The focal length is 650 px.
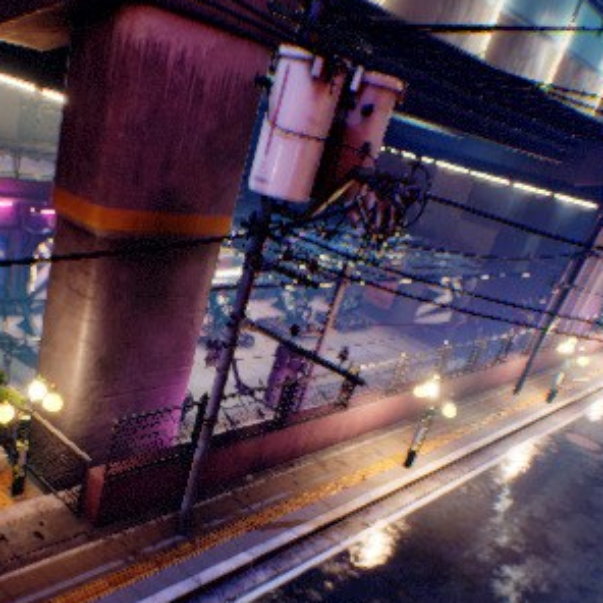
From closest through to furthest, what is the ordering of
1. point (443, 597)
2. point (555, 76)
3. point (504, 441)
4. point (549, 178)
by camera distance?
point (443, 597) < point (504, 441) < point (555, 76) < point (549, 178)

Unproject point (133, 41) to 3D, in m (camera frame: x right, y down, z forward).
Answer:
(-2.48, -3.59, 9.98)

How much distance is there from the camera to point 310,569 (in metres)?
11.6

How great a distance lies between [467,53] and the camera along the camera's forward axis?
1891 centimetres

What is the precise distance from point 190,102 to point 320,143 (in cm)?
348

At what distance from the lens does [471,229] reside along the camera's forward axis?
167ft

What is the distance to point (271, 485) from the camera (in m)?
13.7

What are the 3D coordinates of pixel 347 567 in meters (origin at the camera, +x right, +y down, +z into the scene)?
(0.89, 5.12, 12.03)

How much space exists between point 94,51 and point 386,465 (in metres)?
11.1

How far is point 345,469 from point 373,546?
2.68m

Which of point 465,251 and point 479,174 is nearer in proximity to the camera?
point 479,174

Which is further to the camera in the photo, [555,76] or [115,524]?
[555,76]

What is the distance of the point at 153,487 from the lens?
443 inches

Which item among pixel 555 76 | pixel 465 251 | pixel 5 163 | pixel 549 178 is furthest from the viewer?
pixel 465 251

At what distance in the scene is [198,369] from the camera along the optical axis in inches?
1363

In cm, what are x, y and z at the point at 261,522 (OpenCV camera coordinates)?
(-77, 434, 1223)

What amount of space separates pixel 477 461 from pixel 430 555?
5855mm

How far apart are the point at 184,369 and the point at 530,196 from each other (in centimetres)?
4343

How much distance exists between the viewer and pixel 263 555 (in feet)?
37.1

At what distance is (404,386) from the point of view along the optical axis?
19320 mm

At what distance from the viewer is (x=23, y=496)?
10434 millimetres

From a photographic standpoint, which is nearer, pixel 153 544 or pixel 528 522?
pixel 153 544

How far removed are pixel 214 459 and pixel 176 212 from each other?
4707mm
